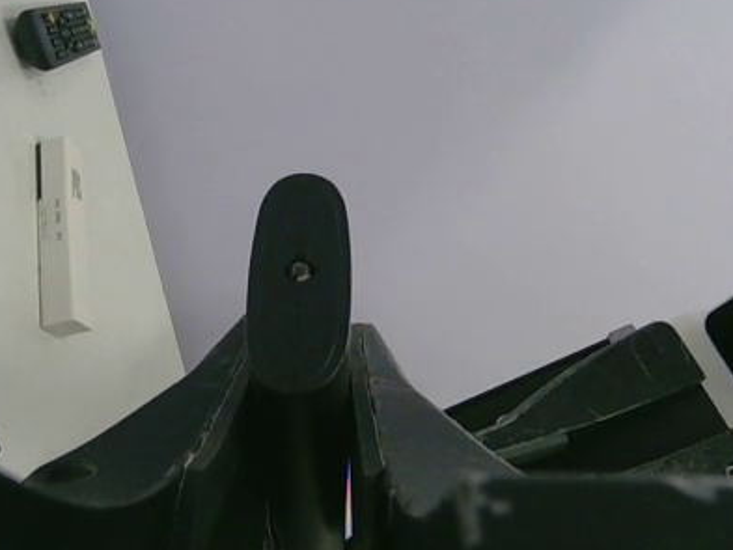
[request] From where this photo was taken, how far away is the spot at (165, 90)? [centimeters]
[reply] Estimated at 79.0 cm.
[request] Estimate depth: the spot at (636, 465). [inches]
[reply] About 8.9 in from the camera.
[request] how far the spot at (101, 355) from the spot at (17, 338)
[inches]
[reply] It comes to 5.1 in.
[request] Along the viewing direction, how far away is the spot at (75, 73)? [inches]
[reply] Roughly 26.0 in from the viewpoint.
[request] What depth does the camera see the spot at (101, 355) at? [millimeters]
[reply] 587 mm.
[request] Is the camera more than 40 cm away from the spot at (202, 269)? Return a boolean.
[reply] true
